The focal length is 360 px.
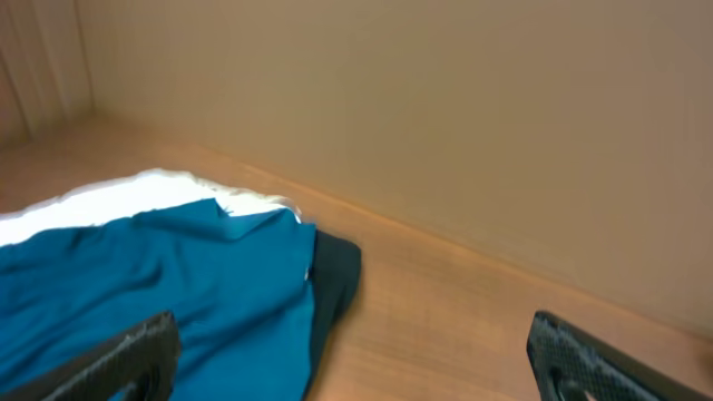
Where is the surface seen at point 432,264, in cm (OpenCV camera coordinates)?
(11.2, 9.4, 53.8)

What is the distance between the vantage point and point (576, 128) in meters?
0.444

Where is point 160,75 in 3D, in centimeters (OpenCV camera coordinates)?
(-30.2, -19.4, 55.2)

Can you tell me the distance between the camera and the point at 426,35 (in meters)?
0.421

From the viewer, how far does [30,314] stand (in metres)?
0.302

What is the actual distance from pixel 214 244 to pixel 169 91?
0.976 ft

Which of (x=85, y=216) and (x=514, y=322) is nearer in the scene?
(x=85, y=216)

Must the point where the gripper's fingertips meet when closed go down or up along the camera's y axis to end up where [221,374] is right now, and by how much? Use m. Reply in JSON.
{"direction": "down", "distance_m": 0.119}

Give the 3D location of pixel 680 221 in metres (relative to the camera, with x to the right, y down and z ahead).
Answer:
(0.439, 0.027, 0.486)

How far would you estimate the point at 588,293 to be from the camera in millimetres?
589

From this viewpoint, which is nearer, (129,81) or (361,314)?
(361,314)

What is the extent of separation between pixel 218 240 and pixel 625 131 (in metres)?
0.504

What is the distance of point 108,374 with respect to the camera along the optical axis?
0.068m

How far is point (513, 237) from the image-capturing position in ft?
1.897

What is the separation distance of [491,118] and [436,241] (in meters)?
0.210

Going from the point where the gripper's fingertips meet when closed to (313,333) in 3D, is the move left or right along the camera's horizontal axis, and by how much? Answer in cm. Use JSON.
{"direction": "left", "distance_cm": 4.5}

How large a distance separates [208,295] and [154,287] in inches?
2.02

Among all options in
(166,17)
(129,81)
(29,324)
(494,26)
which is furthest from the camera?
(129,81)

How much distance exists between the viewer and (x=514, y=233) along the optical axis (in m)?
0.571

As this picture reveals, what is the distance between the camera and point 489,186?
529 millimetres

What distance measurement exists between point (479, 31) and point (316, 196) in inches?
12.63

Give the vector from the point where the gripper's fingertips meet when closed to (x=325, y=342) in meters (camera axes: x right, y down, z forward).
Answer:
(-0.032, 0.113, 0.279)

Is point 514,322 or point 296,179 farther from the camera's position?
point 296,179

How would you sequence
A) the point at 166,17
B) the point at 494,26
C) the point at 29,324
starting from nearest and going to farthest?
the point at 29,324 < the point at 494,26 < the point at 166,17

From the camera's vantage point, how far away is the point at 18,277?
0.326 meters

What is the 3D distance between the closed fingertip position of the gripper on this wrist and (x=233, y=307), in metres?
0.277

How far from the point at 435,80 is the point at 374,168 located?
164 millimetres
